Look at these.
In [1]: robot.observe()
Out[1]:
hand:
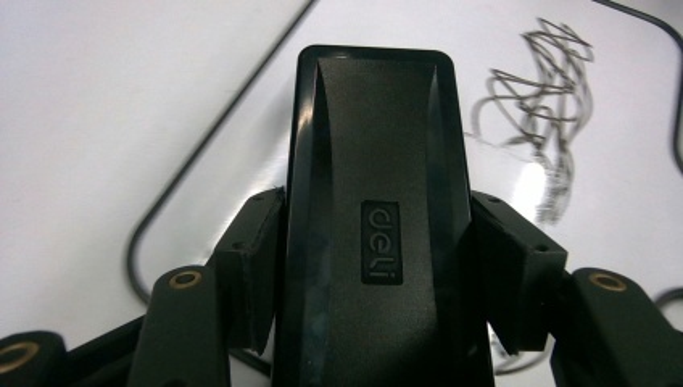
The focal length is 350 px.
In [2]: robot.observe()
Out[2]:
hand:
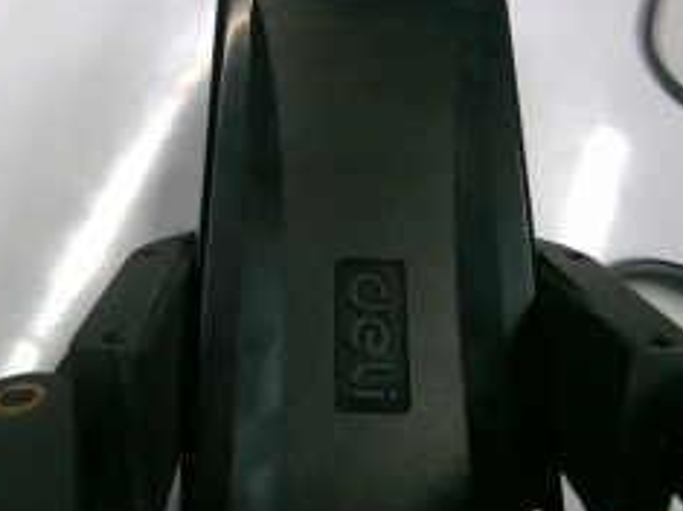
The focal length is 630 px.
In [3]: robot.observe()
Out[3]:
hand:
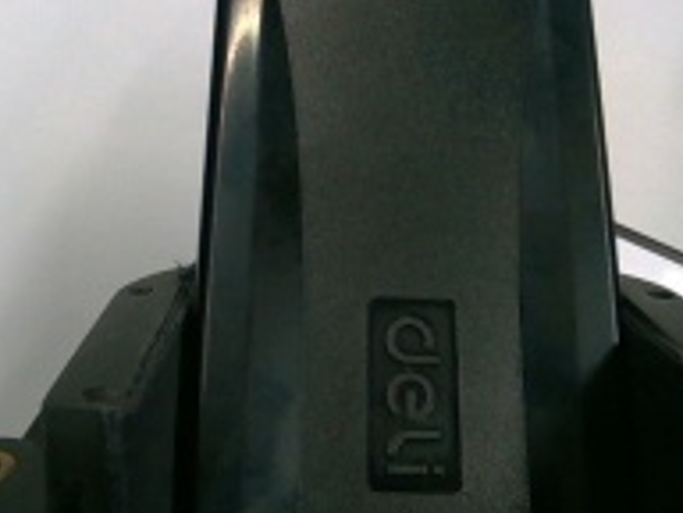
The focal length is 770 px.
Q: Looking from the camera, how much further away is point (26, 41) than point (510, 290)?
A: 120 millimeters
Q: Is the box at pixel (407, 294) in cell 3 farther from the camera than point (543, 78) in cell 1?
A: nope
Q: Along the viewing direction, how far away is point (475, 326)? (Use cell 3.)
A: 81 millimeters
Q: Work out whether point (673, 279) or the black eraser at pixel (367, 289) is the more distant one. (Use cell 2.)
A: point (673, 279)
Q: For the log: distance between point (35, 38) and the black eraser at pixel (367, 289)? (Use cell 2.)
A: 97 millimeters
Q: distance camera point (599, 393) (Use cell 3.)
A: 80 millimeters
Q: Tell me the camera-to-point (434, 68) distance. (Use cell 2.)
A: 92 millimeters
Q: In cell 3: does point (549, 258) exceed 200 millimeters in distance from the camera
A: nope
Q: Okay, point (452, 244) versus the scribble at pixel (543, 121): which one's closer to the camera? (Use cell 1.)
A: point (452, 244)
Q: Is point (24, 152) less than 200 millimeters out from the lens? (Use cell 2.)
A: yep
